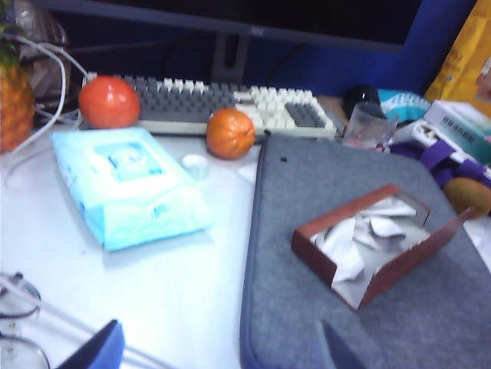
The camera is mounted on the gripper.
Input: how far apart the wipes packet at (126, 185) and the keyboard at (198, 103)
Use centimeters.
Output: about 26.7cm
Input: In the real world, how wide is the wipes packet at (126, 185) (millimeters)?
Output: about 124mm
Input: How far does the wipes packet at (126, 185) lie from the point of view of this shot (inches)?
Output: about 14.9in
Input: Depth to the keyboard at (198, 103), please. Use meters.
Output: about 0.600m
